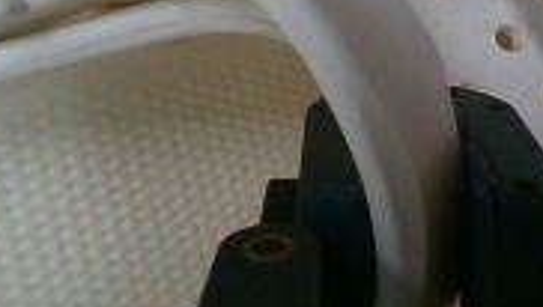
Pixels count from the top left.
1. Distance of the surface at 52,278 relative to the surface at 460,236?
11 centimetres.
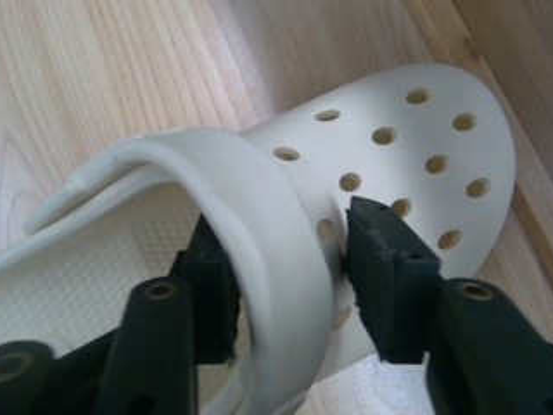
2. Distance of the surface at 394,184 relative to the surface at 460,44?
13 centimetres.
